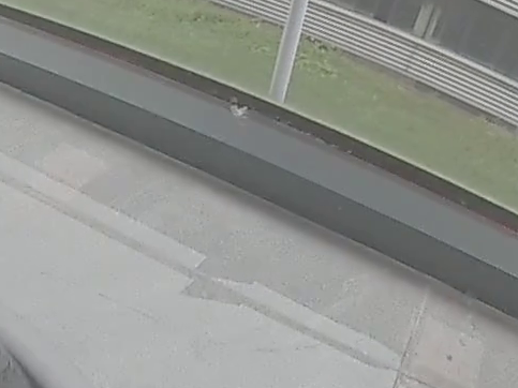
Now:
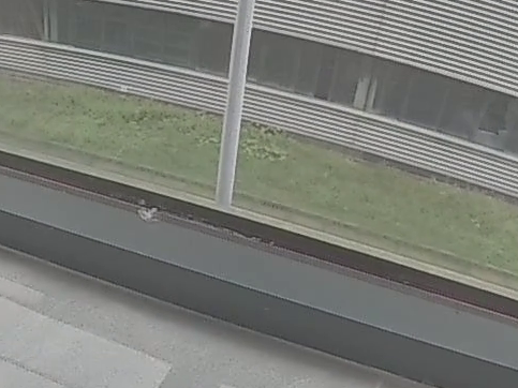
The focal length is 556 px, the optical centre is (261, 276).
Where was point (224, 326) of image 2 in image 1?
[297, 219]
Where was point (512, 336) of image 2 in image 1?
out of view
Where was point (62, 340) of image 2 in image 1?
[153, 214]
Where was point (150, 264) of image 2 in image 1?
[237, 155]
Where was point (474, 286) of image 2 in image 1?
out of view
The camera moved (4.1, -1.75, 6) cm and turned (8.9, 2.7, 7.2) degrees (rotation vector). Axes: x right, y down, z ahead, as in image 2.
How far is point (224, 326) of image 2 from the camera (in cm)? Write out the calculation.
Same point in image 1: (297, 219)
Lens distortion: small
Without the rotation = (297, 219) rotated by (-8.9, -2.7, -7.2) degrees = (269, 303)
Parallax in x = 269 - 224 = 45 px
Pixels from centre = 269 - 261 = 8 px
Depth = (focal length * move right - pixels from centre * move ahead) / parallax = (556 * 4.1 - 8 * 6) / 45 = (2279.6 - 48) / 45 = 2231.6 / 45 = 49.6 cm
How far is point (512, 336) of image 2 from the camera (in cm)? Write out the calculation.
Same point in image 1: out of view, so can't triangulate
Depth by eye ≈ 46.8 cm
